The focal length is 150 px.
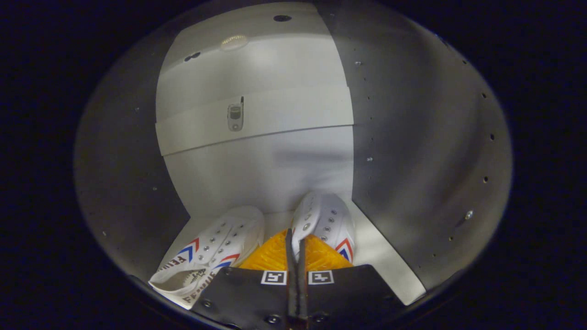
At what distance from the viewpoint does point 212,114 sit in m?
0.185

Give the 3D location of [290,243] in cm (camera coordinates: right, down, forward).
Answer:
(-0.6, 7.1, 11.5)

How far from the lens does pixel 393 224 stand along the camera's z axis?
136 mm

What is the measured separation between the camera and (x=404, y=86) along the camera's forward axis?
84 mm

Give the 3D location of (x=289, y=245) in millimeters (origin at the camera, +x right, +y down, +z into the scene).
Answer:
(-7, 71, 111)

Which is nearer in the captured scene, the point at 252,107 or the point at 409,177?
the point at 409,177

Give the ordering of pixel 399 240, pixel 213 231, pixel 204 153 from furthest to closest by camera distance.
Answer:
1. pixel 204 153
2. pixel 213 231
3. pixel 399 240

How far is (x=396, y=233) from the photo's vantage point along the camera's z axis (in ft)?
0.423

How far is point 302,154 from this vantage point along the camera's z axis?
224mm

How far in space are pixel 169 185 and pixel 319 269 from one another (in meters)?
0.288

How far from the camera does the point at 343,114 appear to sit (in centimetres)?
20.6

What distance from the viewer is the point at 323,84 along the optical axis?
18.8 centimetres

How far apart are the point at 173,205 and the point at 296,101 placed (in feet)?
0.982

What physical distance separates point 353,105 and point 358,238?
215mm

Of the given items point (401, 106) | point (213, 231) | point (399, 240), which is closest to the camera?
point (401, 106)

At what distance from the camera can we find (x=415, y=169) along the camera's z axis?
3.97 inches

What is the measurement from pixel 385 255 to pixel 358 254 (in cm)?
3.5

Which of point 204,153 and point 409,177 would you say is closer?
point 409,177

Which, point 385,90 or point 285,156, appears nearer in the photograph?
point 385,90

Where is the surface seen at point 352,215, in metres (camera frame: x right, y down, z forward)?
(0.088, 0.080, 0.218)

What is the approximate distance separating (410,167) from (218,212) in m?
0.306

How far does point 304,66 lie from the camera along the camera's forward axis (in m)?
0.175

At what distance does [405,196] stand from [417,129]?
0.073 m
